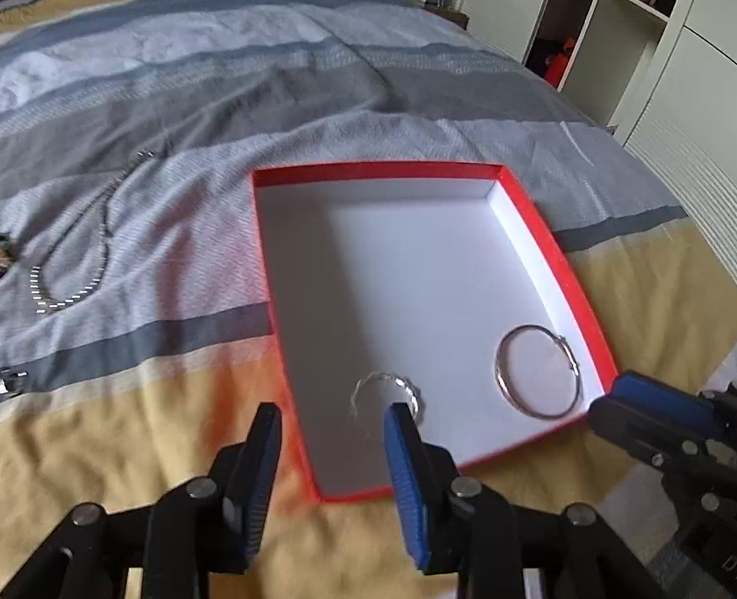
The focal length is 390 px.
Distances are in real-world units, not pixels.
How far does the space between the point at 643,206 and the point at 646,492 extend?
358 millimetres

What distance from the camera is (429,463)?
0.297 feet

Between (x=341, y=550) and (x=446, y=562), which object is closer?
(x=446, y=562)

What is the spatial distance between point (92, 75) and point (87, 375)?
0.48 metres

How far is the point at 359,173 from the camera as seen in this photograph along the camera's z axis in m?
0.27

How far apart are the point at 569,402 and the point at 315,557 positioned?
0.623 feet

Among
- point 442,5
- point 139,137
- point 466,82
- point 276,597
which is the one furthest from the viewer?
point 442,5

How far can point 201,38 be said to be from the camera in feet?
1.59

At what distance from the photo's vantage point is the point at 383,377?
22.4 cm

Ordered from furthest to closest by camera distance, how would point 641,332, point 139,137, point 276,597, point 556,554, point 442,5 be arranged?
point 442,5 → point 139,137 → point 641,332 → point 276,597 → point 556,554

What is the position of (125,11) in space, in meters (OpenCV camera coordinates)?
(-0.565, -0.713, 0.621)

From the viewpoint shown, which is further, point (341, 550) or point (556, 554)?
point (341, 550)

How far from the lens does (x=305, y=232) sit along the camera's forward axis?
0.27 meters

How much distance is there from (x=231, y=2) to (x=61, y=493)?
3.135 feet

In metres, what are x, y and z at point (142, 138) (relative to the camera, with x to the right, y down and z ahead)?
(-0.214, -0.158, 0.310)

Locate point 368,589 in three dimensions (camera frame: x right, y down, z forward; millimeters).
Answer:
(3, 140, 153)

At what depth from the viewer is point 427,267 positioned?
27.6 cm

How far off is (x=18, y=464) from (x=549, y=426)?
321 mm

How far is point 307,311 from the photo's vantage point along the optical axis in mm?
236

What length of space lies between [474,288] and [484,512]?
0.22 meters

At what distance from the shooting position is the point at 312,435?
0.643ft

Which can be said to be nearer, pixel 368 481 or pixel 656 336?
pixel 368 481

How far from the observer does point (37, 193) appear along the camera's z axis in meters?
0.24
